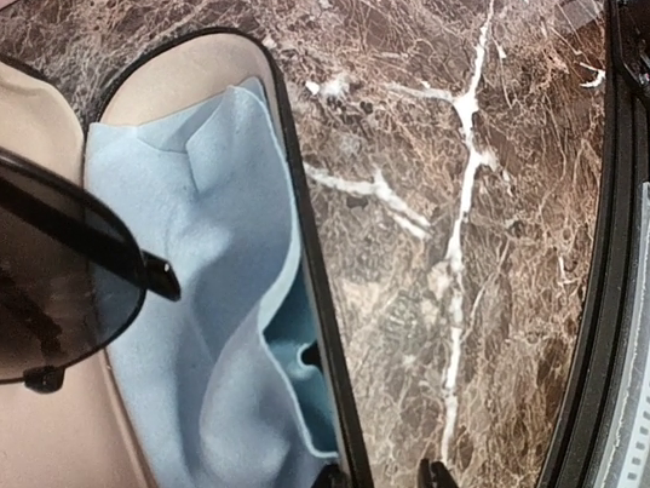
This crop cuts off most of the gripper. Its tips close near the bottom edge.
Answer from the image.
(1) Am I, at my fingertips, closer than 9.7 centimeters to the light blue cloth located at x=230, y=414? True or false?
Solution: True
